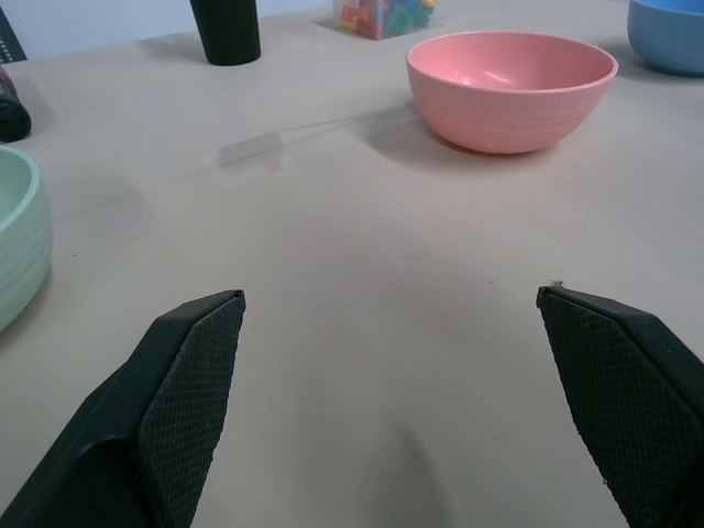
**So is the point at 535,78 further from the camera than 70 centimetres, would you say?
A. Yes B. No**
B. No

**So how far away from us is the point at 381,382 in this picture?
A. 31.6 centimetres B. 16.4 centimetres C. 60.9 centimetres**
B. 16.4 centimetres

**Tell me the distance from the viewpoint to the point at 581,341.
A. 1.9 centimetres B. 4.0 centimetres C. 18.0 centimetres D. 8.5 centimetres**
D. 8.5 centimetres

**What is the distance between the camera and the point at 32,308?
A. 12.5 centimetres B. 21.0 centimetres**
B. 21.0 centimetres

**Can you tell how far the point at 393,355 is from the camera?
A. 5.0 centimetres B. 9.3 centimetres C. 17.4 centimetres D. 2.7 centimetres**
C. 17.4 centimetres

